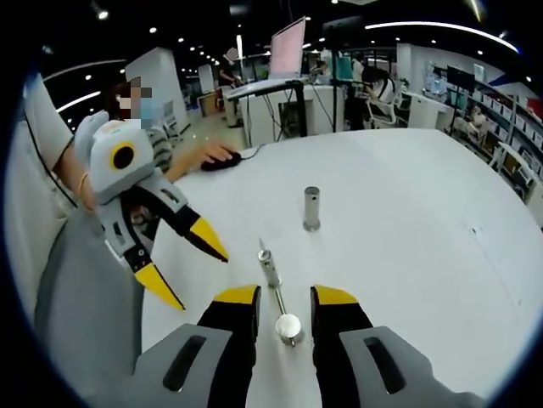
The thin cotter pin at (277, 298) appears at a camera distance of 18.9 cm.
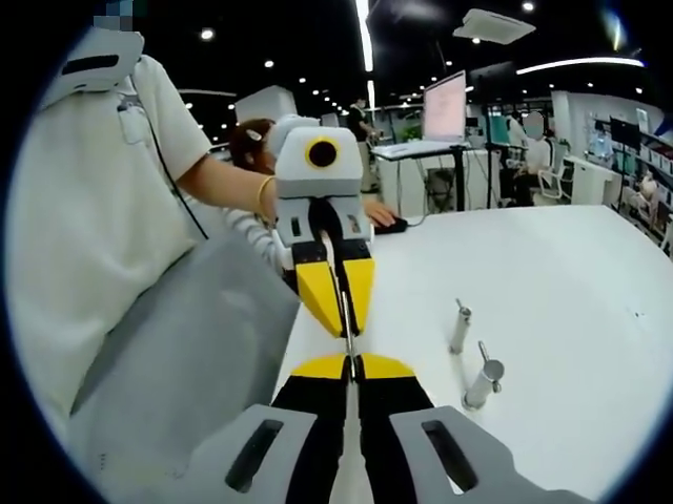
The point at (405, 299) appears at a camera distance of 30.5 cm.
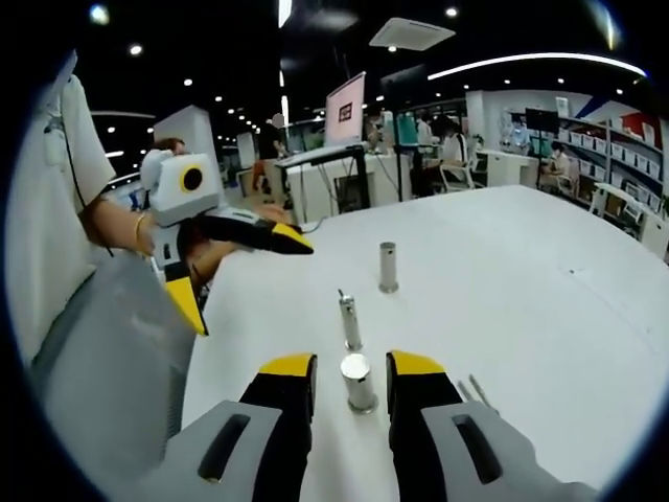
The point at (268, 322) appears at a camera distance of 26.1 cm.
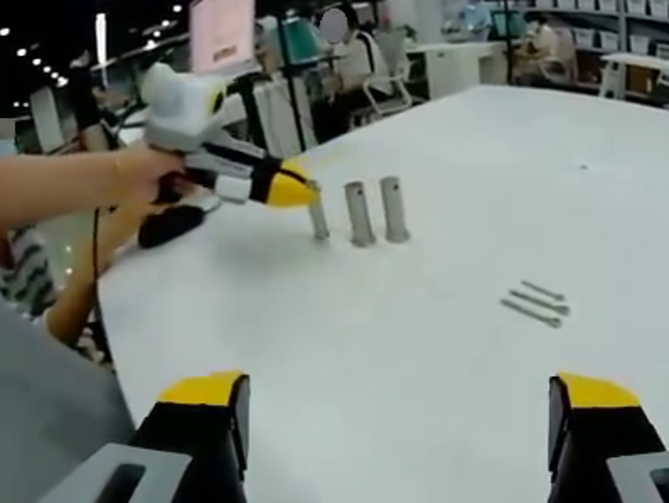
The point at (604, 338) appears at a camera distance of 19.5 cm.
